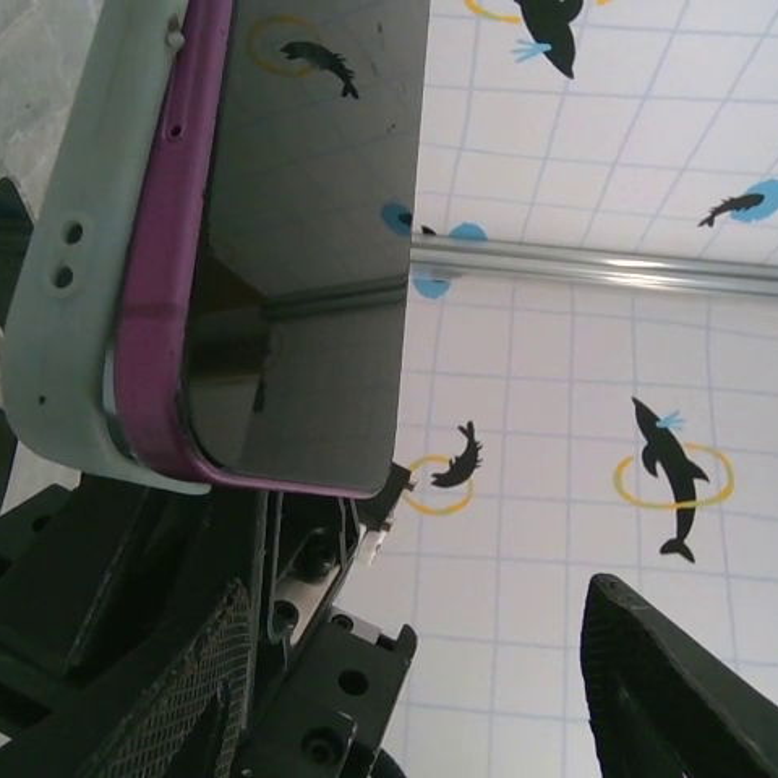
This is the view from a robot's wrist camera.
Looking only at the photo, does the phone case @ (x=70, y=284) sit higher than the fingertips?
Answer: Yes
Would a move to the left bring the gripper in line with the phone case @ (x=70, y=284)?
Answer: Yes
